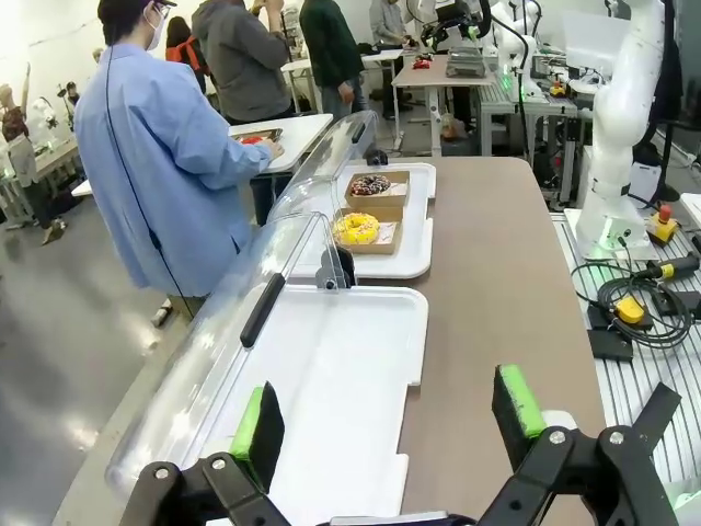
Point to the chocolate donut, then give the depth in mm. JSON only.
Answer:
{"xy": [371, 184], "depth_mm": 891}

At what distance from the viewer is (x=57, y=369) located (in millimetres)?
1848

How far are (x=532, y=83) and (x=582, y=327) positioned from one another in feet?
7.652

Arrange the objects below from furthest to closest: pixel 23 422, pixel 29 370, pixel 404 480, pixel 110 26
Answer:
pixel 29 370 > pixel 23 422 > pixel 110 26 > pixel 404 480

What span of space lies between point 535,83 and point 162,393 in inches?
109.06

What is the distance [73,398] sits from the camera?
5.498 ft

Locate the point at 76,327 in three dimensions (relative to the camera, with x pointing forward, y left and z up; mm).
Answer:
(2123, 1766, -380)

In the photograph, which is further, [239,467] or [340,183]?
[340,183]

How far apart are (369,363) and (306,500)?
209 mm

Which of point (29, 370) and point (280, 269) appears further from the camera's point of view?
point (29, 370)

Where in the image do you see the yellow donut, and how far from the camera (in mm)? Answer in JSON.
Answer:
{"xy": [356, 229], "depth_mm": 752}

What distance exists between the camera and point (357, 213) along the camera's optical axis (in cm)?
80.2

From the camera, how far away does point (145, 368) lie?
179.8cm

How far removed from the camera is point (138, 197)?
0.766m

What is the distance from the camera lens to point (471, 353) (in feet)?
1.756

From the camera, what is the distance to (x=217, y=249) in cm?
88.2

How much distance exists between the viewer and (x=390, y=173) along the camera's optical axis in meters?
0.956

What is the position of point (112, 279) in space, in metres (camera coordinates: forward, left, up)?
(2.475, 1.684, -0.083)

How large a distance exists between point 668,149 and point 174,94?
293.2 cm
